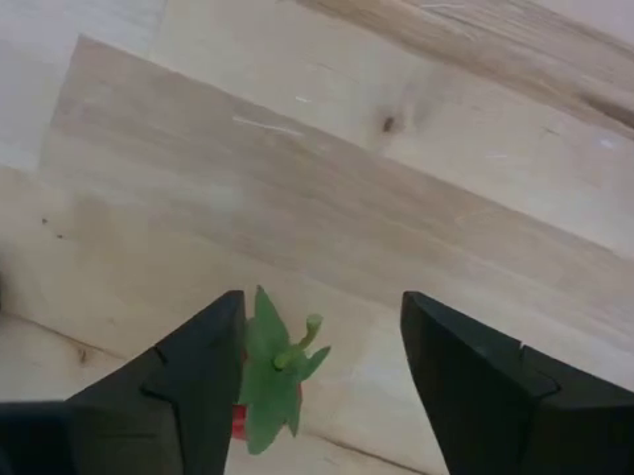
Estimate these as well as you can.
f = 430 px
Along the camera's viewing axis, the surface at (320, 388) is 6.0 inches out.
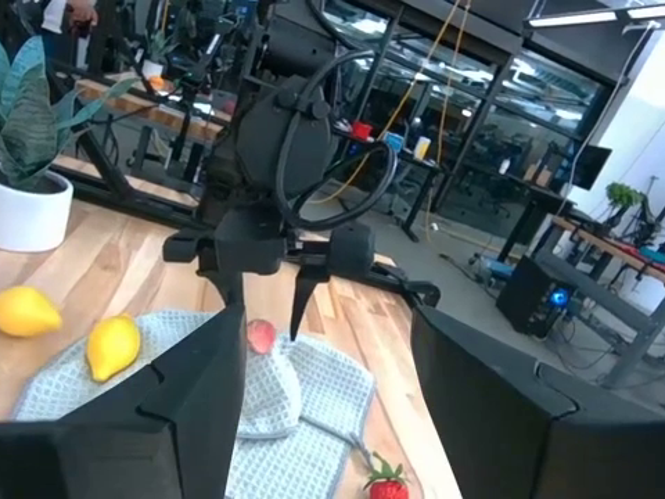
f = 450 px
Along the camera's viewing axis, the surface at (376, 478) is 16.0 inches out.
